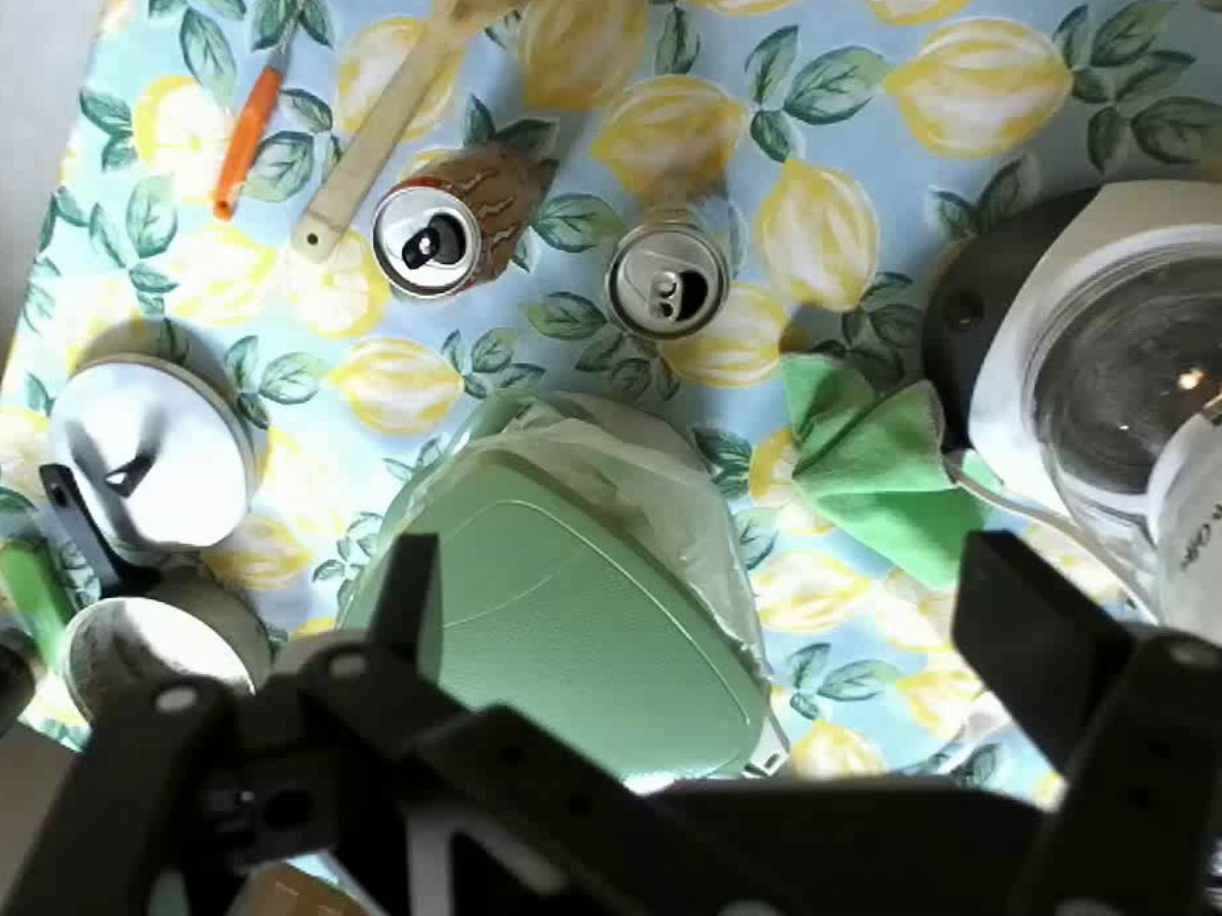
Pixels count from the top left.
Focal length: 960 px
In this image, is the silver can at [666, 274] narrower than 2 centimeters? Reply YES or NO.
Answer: NO.
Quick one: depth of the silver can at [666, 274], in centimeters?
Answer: Maybe 43.7 centimeters.
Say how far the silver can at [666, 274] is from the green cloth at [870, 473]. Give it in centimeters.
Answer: roughly 21.7 centimeters
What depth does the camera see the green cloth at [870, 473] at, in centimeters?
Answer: Roughly 57.3 centimeters from the viewpoint.
